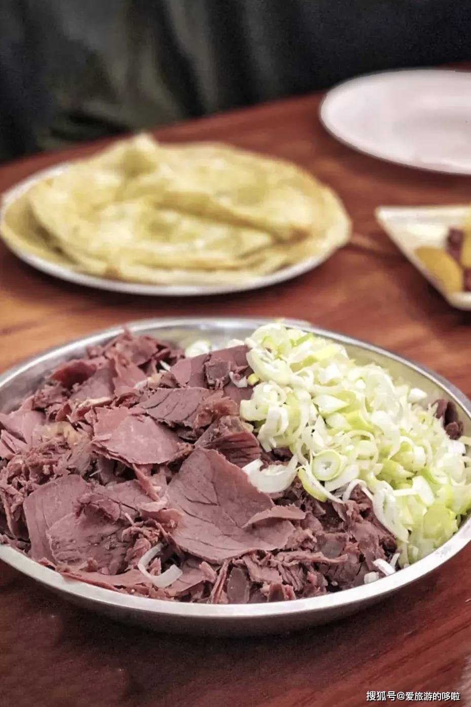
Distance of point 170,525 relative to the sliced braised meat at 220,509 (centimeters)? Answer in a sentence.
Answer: distance from the sliced braised meat at 220,509 to point 170,525 is roughly 2.9 cm
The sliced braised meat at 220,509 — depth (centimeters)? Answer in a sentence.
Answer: In camera coordinates, the sliced braised meat at 220,509 has a depth of 59.7 cm.
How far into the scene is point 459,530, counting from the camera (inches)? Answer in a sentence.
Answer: The estimated depth of point 459,530 from the camera is 23.1 in.
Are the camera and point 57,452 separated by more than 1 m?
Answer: no
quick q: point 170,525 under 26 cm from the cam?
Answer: no
